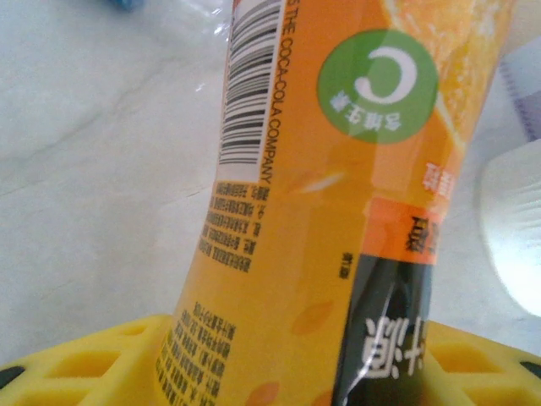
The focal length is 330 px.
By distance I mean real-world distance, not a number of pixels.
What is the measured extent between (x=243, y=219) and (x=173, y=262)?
0.166 meters

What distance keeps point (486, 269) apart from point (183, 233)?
35.8cm

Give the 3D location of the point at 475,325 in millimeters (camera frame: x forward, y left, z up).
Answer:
(345, -220, -127)

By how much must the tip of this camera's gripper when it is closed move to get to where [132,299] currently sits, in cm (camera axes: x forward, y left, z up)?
(9.5, 7.7, -1.9)

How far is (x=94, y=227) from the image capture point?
0.188 m

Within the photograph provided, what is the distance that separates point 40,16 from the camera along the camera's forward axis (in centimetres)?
20.2

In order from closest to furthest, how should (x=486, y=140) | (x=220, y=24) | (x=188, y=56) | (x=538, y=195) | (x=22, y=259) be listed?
(x=22, y=259), (x=188, y=56), (x=220, y=24), (x=538, y=195), (x=486, y=140)

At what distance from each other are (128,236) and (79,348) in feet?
0.436

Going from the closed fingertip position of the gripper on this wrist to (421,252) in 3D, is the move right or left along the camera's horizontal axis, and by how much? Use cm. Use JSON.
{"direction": "right", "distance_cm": 2.2}

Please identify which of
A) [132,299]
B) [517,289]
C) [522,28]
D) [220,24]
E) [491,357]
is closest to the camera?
[491,357]

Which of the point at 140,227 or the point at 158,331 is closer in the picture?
the point at 158,331

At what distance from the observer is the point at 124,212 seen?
7.80 inches

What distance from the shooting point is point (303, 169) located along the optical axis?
48 mm

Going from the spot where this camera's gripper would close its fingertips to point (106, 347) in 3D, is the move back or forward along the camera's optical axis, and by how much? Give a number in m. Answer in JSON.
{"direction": "back", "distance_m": 0.022}

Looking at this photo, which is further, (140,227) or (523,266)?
(523,266)

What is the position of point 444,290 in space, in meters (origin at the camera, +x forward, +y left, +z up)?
(0.333, -0.181, -0.087)

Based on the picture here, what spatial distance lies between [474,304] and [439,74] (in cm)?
38.5

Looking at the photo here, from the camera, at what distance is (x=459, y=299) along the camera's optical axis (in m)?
0.341

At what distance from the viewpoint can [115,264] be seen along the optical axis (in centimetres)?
18.8

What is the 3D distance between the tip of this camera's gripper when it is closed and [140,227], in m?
0.134

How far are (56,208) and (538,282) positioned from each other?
1.493ft

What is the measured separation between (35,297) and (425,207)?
0.618 ft

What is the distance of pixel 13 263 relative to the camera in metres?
0.165

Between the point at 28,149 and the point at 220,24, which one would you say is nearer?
the point at 28,149

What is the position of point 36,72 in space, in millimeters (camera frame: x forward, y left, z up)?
(193, 134, 77)

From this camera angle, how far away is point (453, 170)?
0.176 ft

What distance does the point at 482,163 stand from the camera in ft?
1.455
